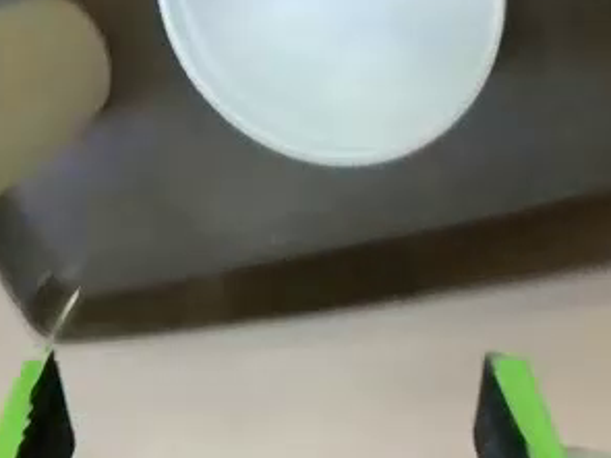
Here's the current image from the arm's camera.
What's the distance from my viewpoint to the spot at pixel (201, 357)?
Approximately 42.3 cm.
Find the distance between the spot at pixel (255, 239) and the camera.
Approximately 35.8 cm.
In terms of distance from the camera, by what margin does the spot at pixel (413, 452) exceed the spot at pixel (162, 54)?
Approximately 7.5 cm.
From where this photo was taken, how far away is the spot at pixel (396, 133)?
Approximately 24.4 cm.
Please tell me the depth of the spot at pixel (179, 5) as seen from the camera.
Approximately 24.6 cm.
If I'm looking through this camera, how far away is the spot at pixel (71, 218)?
Approximately 40.2 cm.
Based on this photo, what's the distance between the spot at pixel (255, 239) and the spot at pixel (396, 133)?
Approximately 13.1 cm.
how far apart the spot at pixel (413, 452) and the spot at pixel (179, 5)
Approximately 27.0 cm.
